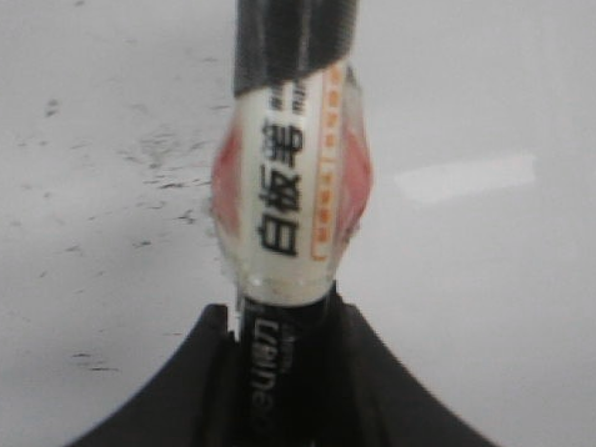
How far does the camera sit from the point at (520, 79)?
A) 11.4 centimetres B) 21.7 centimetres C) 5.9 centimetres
B
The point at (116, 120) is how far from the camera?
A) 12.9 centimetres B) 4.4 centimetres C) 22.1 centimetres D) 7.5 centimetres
C
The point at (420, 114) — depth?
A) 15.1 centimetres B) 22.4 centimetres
B
